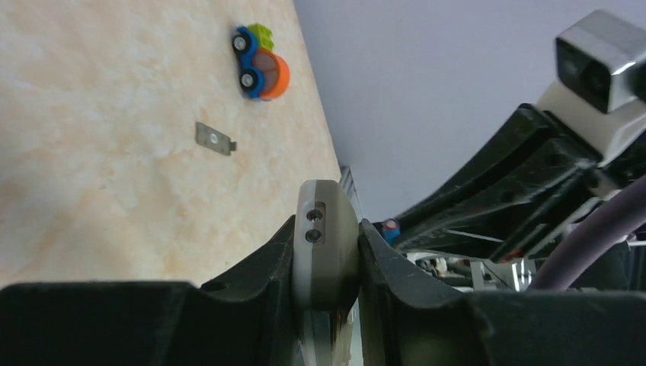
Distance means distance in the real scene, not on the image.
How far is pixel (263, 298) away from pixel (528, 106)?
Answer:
Close to 223 millimetres.
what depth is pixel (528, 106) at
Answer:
About 216 millimetres.
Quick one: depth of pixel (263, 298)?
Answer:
Roughly 63 millimetres from the viewpoint.
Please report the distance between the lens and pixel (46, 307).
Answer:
Approximately 33 millimetres.
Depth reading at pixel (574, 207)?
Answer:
It's 205 millimetres away.
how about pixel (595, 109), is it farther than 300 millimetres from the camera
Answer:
No.
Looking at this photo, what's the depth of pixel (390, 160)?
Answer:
862 millimetres from the camera.
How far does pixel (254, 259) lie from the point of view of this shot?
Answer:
About 95 millimetres from the camera.
